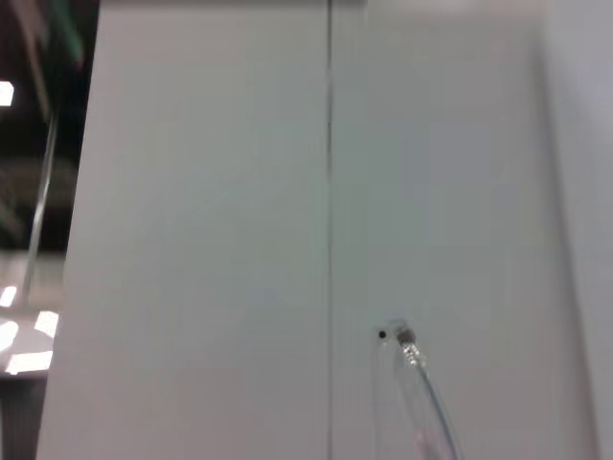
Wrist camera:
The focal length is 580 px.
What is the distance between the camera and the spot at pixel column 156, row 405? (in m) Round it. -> About 0.86m from the camera.
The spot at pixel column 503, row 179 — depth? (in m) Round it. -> That's 1.00m.
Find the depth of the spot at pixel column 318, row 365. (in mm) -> It's 904mm away.
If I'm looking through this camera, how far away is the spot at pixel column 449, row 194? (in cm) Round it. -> Estimated at 99cm.
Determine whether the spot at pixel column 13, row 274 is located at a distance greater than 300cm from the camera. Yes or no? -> Yes.
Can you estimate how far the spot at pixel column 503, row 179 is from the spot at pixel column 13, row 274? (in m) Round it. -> I get 4.20m.
